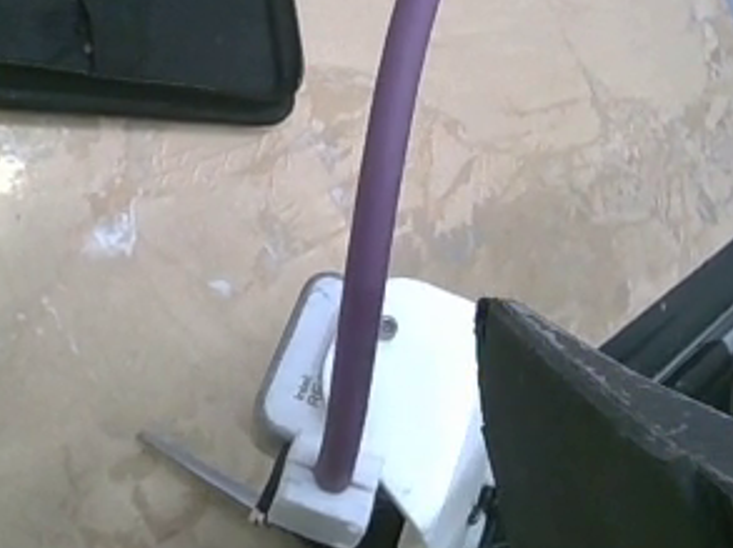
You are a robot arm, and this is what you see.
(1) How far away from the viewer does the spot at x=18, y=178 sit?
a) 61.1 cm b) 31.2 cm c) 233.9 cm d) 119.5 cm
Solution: b) 31.2 cm
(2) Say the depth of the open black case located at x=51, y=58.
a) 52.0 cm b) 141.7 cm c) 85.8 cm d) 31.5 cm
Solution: d) 31.5 cm
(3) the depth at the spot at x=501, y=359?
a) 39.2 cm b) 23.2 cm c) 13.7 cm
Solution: c) 13.7 cm
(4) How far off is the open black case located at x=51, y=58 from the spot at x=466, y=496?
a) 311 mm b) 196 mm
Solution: b) 196 mm
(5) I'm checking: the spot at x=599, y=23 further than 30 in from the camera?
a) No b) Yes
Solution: a) No
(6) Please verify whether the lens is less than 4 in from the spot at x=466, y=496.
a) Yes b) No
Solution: b) No
